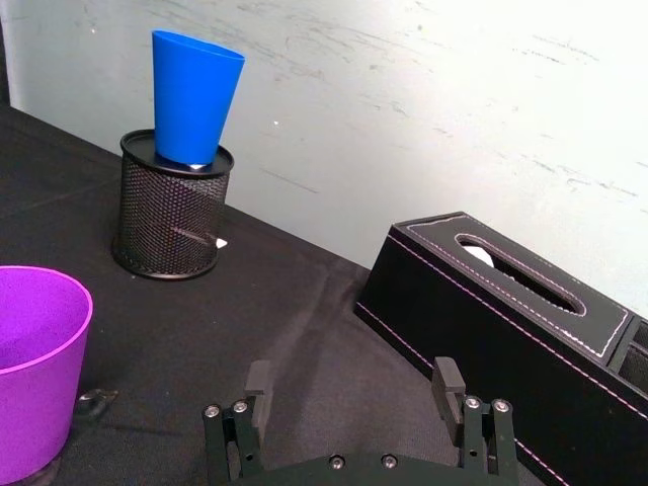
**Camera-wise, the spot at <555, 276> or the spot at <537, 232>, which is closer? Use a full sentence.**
Of the spot at <555, 276> and the spot at <537, 232>, nearest the camera position is the spot at <555, 276>.

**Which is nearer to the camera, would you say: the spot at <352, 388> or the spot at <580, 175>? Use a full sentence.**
Of the two, the spot at <352, 388> and the spot at <580, 175>, the one nearest the camera is the spot at <352, 388>.

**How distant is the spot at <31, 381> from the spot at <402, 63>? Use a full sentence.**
The direct distance between the spot at <402, 63> and the spot at <31, 381> works out to 59.3 centimeters.

